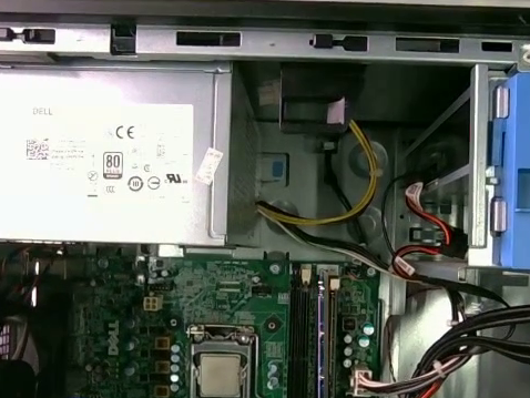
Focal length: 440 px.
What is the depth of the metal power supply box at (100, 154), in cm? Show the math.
Physical size ≈ 7.9 cm
Edges: (98, 242), (103, 63)
Apparent size = sqrt((103 - 98)^2 + (242 - 63)^2) = 179 px
Distance = focal length * physical size / apparent size = 440 * 7.9 / 179 = 19.4 cm
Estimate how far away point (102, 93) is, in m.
0.192
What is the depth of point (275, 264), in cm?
33.4
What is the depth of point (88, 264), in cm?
33.4
